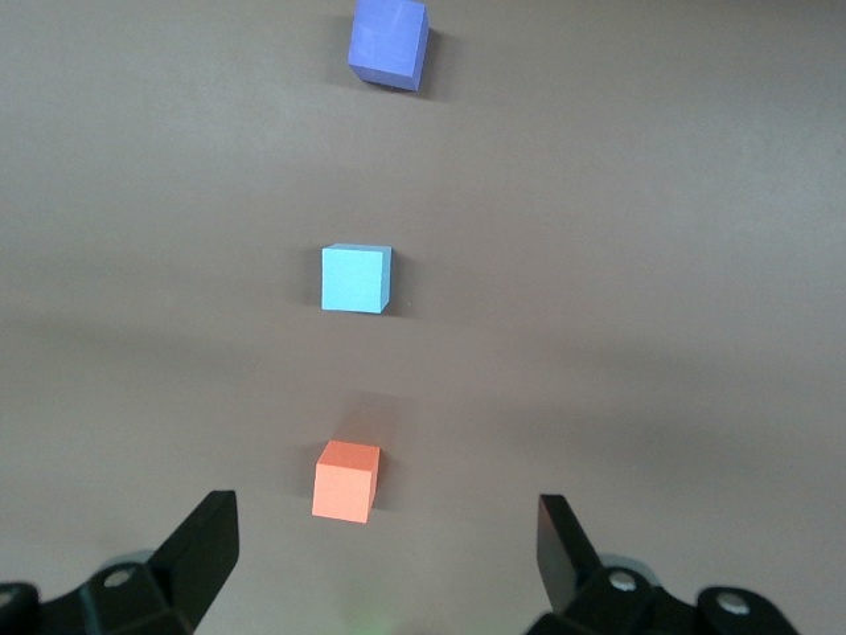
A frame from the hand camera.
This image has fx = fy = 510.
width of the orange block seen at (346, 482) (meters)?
0.066

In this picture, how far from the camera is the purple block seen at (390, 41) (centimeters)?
44.9

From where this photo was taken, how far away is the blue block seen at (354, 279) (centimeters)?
49.3

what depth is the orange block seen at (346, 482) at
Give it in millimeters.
554

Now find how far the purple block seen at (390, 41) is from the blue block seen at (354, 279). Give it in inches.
8.5

